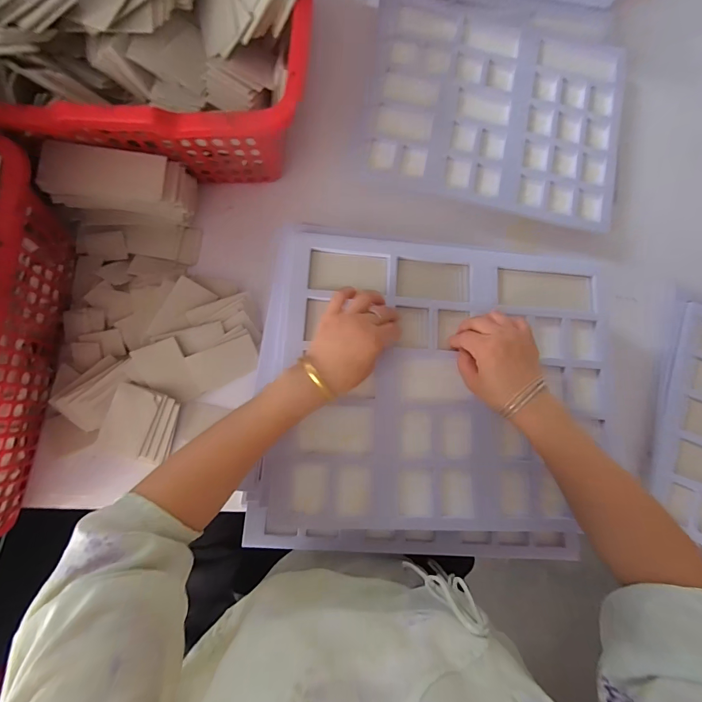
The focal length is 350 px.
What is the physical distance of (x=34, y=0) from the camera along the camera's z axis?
35.0 centimetres

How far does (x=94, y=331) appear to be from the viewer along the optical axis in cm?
48.4

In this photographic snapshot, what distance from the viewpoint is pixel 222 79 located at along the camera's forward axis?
1.393ft

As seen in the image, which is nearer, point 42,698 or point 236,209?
point 42,698

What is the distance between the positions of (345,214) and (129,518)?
1.538ft

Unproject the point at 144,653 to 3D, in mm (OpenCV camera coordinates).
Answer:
(-129, 189, 223)

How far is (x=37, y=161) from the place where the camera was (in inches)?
16.88

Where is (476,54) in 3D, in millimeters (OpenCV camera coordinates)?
(212, -498, 591)

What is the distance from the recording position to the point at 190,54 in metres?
0.429

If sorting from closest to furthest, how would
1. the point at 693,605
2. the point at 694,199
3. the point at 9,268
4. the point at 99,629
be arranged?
1. the point at 99,629
2. the point at 693,605
3. the point at 9,268
4. the point at 694,199

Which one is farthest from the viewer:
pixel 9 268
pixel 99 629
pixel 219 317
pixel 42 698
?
pixel 219 317

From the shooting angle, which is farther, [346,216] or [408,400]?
[346,216]

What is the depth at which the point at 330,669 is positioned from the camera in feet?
0.752

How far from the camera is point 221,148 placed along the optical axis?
1.492 feet

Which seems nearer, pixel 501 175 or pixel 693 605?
pixel 693 605

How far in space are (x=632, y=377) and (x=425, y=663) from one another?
1.795 ft

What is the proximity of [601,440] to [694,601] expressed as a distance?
190 millimetres

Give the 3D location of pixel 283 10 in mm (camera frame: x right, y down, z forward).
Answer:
(-77, -396, 414)

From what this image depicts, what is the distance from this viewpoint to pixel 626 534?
0.327 m

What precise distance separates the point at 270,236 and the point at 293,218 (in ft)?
0.149

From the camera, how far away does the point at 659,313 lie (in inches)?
22.11

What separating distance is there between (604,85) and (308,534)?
2.788 feet

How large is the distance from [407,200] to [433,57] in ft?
0.852
